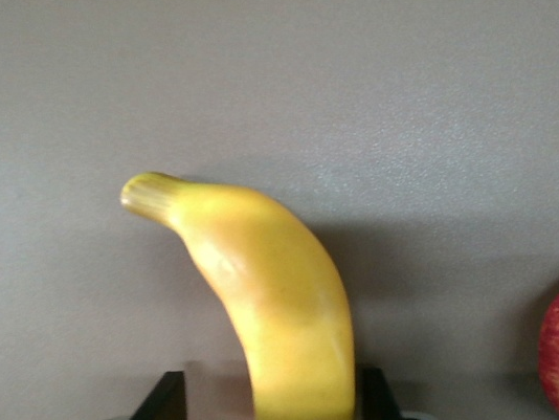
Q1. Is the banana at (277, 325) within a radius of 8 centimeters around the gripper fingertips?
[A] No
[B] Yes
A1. B

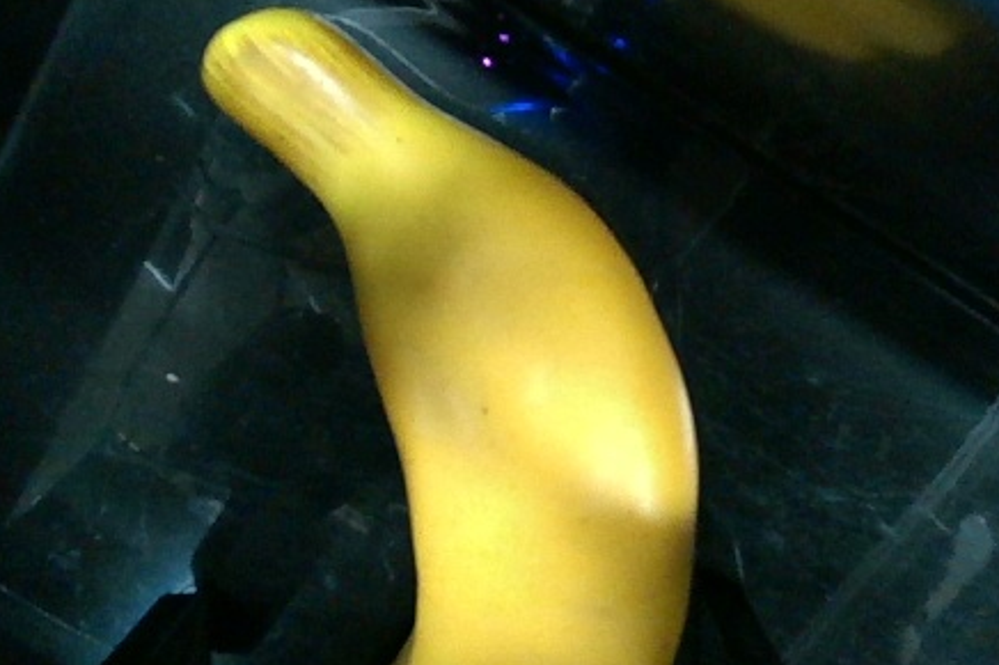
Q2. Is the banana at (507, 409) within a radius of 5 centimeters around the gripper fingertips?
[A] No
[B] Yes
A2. A

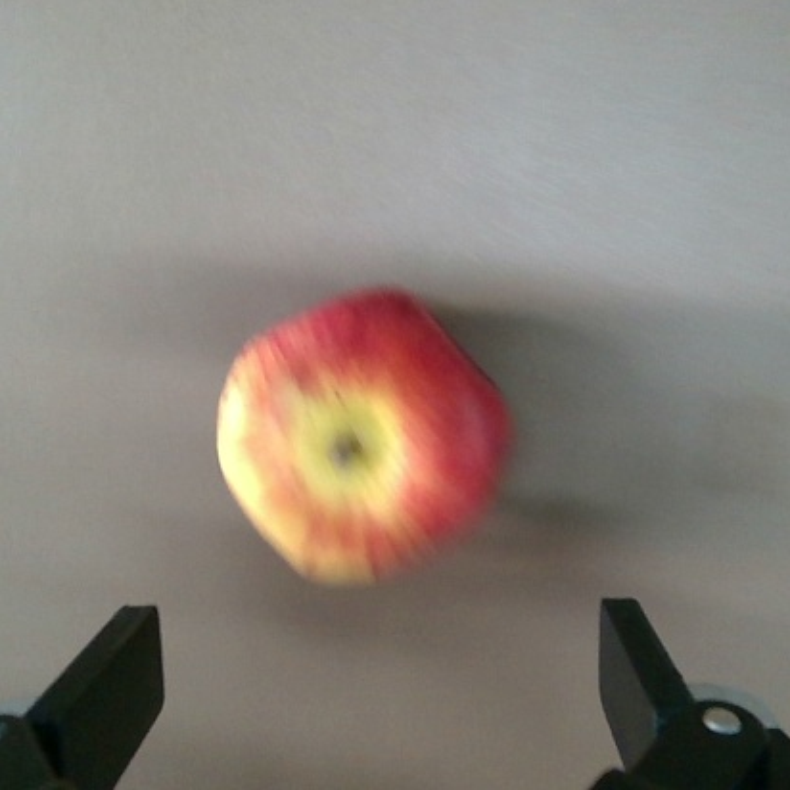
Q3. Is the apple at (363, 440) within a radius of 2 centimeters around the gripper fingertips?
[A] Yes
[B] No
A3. B

